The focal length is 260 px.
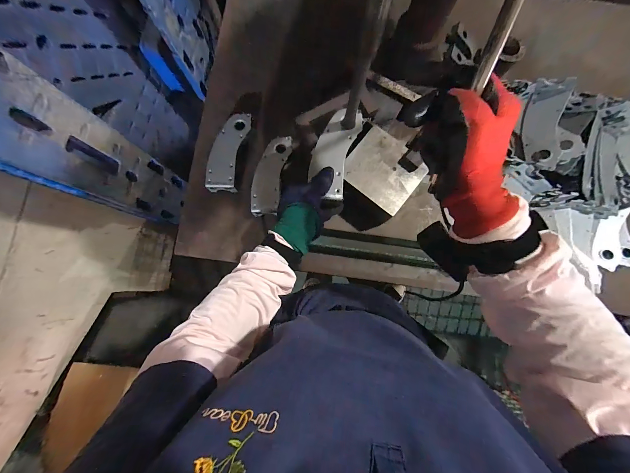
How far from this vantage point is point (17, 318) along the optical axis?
1.893ft

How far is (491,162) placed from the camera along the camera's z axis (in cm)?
21.7

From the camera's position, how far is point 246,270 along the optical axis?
37.2 cm

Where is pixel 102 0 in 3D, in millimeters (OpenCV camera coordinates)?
(-466, -517, 578)

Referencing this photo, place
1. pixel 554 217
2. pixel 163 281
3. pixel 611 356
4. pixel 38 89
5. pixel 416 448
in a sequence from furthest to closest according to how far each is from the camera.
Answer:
1. pixel 163 281
2. pixel 554 217
3. pixel 38 89
4. pixel 611 356
5. pixel 416 448

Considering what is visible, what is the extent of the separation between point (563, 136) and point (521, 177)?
11.3 cm

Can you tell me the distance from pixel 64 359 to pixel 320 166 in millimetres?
847

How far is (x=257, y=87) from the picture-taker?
644 mm

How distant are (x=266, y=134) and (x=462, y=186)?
505mm

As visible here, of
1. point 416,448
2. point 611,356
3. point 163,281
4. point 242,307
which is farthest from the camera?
point 163,281

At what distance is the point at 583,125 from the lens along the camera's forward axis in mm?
549

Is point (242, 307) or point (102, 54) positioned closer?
point (242, 307)

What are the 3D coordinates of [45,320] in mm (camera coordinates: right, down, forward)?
(-652, 202, 638)

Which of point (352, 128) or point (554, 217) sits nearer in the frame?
point (352, 128)

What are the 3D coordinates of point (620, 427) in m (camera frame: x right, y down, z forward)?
(0.230, 0.144, 0.200)

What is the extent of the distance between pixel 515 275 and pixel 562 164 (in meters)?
0.467

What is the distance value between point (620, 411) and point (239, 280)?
38.7 cm

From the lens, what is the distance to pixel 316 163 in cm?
45.8

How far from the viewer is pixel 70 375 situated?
0.687 meters

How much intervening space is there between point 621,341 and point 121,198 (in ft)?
2.704

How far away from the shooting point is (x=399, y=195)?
45.6cm

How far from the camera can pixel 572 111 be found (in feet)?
1.904

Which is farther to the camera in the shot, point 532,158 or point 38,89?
point 532,158
